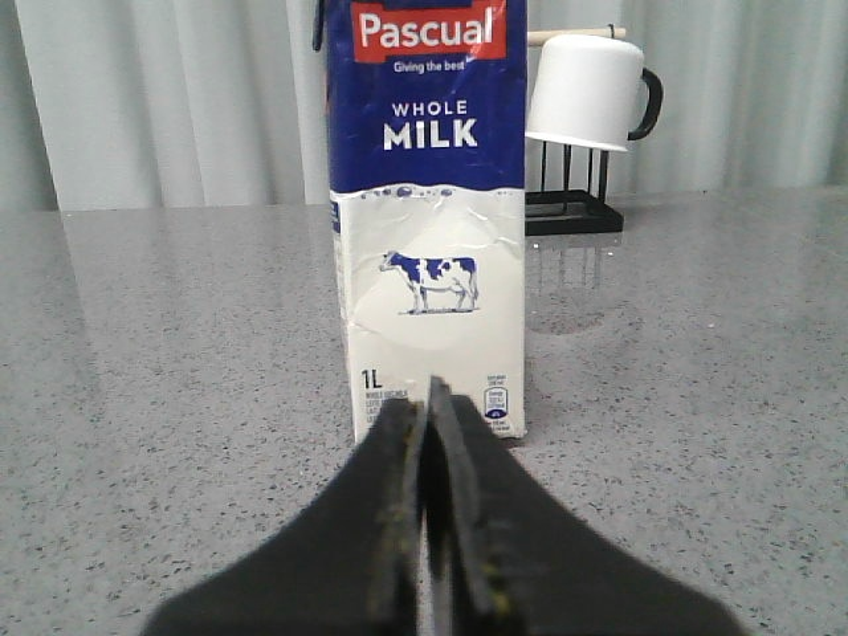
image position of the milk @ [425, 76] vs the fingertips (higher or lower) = higher
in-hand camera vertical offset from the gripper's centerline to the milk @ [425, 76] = up 6 cm
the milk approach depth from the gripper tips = 15 cm
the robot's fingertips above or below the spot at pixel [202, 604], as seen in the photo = above
